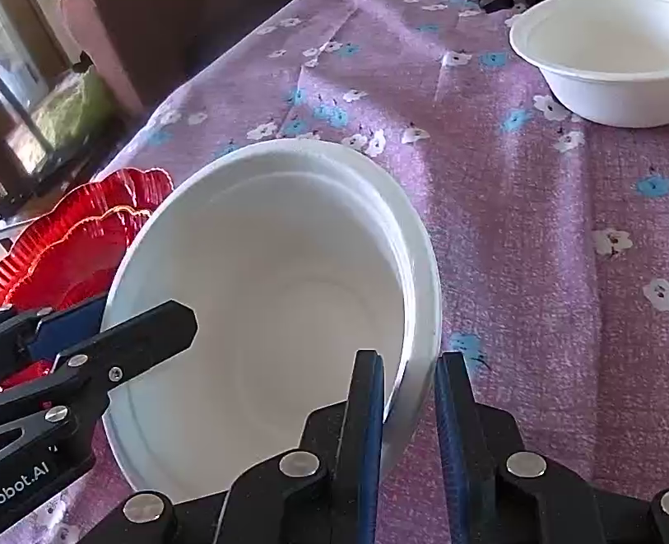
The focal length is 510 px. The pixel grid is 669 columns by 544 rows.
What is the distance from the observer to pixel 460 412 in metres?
0.095

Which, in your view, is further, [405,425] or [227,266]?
[227,266]

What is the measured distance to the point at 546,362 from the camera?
0.611ft

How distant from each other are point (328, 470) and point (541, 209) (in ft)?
0.675

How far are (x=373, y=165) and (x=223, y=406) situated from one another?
0.348ft

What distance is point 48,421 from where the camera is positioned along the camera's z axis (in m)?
0.117

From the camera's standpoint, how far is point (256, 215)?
0.189 meters

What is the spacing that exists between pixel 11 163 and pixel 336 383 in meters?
1.674

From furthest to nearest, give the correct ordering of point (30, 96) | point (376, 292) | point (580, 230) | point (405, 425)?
1. point (30, 96)
2. point (580, 230)
3. point (376, 292)
4. point (405, 425)

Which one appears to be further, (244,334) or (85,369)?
(244,334)

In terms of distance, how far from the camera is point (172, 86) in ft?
4.732

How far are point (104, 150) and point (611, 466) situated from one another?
153.2 cm

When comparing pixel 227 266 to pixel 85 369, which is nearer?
pixel 85 369

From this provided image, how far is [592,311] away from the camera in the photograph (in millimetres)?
192

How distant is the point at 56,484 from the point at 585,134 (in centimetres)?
30.6

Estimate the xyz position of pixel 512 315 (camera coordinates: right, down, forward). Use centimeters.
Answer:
(7.7, 2.0, 21.0)

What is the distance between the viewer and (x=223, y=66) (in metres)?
0.527

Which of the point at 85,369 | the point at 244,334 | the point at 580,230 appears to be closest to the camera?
the point at 85,369

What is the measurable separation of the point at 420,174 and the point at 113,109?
1.460m

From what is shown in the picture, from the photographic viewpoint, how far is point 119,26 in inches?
48.12

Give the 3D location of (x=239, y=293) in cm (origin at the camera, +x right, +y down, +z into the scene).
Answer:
(-3.8, 0.9, 19.8)

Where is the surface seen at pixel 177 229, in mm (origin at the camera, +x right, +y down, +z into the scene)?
(-62, -16, 191)

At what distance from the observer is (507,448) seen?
84 mm
